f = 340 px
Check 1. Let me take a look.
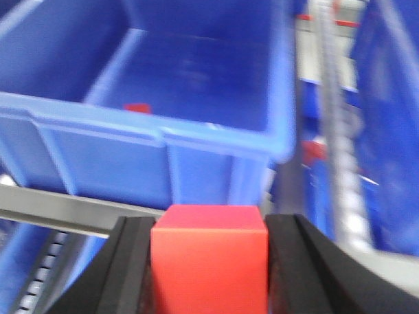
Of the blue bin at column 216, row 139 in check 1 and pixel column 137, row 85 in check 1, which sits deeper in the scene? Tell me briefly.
Pixel column 137, row 85 in check 1 is further.

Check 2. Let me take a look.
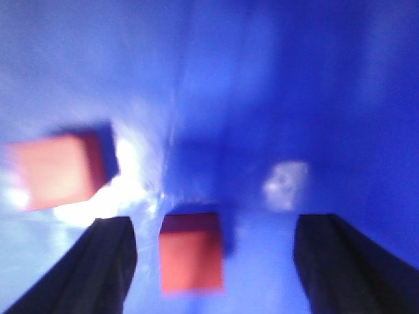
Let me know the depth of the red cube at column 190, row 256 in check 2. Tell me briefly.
The depth is 20.4 cm.

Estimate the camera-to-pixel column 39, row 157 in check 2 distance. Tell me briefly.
About 19.0 cm from the camera.

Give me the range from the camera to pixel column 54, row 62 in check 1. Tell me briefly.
50.1 cm.

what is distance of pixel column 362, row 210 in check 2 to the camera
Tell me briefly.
24.5 cm or so.

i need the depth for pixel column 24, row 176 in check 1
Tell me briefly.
I'd estimate 43.3 cm.

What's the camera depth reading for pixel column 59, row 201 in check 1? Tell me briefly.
Somewhere near 44.3 cm.

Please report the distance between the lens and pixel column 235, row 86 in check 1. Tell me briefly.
It's roughly 63.0 cm from the lens.

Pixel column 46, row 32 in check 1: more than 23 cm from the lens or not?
yes

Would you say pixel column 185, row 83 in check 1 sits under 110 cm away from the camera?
yes

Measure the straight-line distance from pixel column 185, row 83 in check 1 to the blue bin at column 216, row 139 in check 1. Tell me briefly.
Around 34.7 cm.

